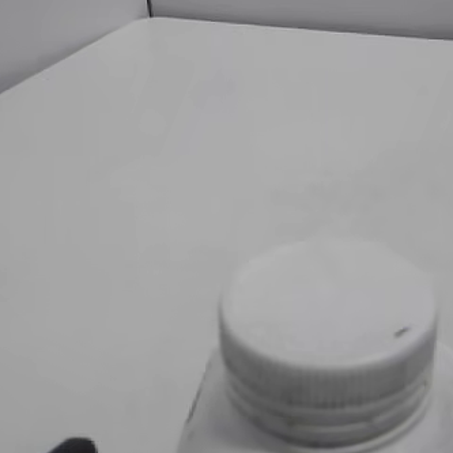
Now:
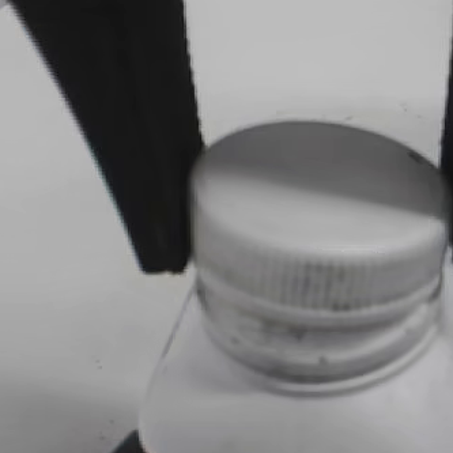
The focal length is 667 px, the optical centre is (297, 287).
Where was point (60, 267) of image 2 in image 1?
[95, 318]
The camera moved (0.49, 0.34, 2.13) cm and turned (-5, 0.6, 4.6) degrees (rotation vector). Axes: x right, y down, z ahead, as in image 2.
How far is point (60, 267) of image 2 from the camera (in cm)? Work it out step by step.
In image 1: (95, 318)
Lens distortion: small
Corrected for the turn = (95, 318) rotated by (5, -0.6, -4.6) degrees = (88, 276)
Disparity in x = 88 - 60 = 28 px
Pixels from centre = 88 - 297 = -209 px
Depth = (focal length · move right - pixels from centre · move ahead) / disparity = (667 · 0.49 - (-209) · 2.13) / 28 = (326.83 - (-445.17)) / 28 = 772 / 28 = 27.6 cm
